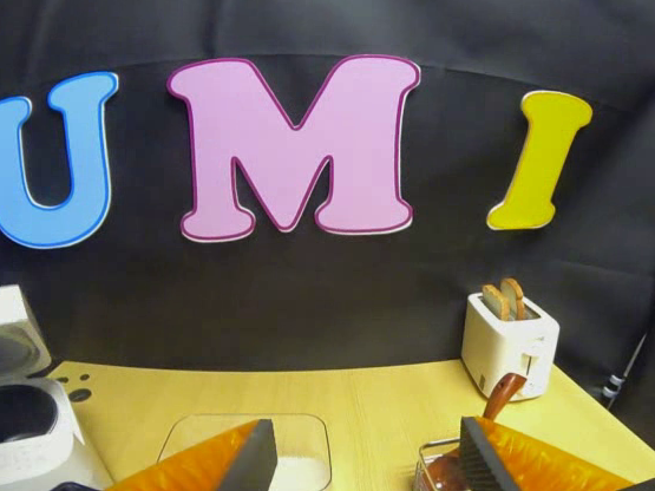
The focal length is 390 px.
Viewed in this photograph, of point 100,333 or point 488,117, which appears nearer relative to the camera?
point 488,117

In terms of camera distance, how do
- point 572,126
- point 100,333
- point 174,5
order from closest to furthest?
1. point 174,5
2. point 572,126
3. point 100,333

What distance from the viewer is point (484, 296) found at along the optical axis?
2.240ft

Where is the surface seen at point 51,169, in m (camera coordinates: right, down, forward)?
(-0.434, -0.141, 0.472)

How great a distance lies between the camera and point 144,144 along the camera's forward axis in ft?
1.600

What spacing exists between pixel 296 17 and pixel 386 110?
20.5cm

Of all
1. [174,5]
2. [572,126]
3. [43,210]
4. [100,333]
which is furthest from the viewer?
[100,333]

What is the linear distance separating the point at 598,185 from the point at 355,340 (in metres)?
0.596

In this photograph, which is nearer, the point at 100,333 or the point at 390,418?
the point at 390,418

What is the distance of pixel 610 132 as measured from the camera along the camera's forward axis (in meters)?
0.565

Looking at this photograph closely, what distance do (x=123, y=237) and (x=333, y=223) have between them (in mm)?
335

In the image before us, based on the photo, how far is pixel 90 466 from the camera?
0.940 feet

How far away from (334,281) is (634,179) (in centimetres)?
65.6

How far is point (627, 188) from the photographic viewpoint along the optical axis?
0.600 meters

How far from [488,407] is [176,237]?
0.505m

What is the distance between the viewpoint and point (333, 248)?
1.968 feet

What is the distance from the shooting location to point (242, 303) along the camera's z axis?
2.066 feet

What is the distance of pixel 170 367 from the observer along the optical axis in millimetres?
690

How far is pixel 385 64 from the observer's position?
0.487m

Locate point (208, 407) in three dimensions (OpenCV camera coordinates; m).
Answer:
(-0.215, 0.318, 0.595)

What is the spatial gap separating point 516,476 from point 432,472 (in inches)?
12.97

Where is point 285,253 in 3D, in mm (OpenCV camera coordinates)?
(-66, 13, 593)

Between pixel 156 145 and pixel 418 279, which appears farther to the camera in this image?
pixel 418 279
